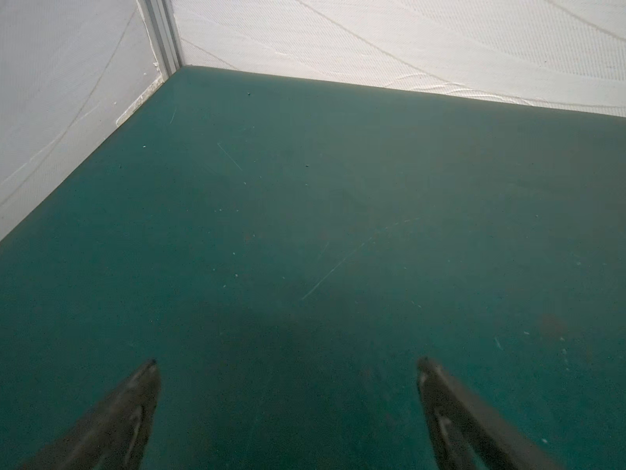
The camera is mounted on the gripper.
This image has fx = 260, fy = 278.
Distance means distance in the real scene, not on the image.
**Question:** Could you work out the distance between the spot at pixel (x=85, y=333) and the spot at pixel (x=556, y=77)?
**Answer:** ~0.541 meters

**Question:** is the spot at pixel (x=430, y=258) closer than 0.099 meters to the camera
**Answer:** no

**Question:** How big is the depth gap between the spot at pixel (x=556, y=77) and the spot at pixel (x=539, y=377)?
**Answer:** ~0.179 meters

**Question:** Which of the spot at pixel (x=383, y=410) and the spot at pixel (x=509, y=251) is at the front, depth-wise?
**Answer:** the spot at pixel (x=383, y=410)

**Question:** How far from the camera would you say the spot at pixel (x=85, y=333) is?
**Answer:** ~0.158 meters

